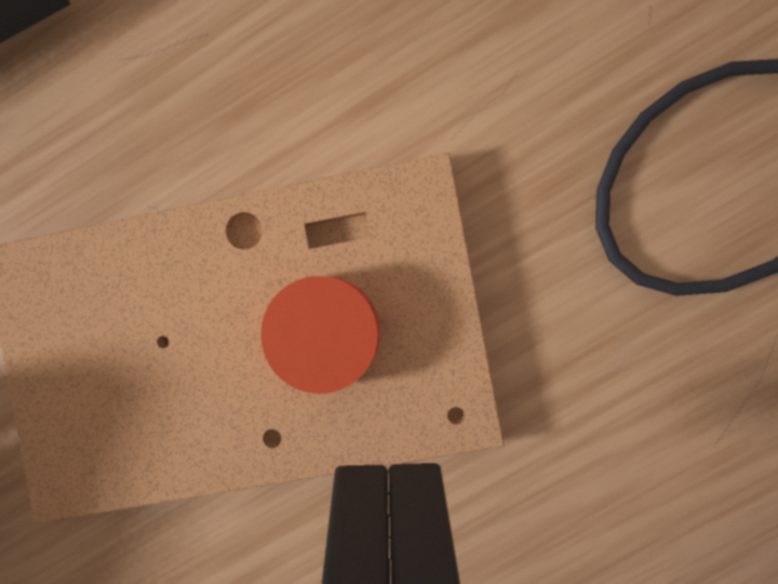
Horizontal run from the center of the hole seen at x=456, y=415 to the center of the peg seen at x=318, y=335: 2.0 inches
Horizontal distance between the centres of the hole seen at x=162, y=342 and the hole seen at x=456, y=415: 3.9 inches
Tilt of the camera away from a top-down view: 4°
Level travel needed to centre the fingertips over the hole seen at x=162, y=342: 3.3 inches
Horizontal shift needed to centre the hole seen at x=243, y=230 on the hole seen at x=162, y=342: 1.8 inches
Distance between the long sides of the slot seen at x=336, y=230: 0.3 inches
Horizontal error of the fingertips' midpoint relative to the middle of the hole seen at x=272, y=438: 1.6 inches
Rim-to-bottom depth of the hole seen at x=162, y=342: 0.2 inches
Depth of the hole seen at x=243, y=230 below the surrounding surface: 0.2 inches
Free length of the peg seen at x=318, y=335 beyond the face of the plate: 0.5 inches
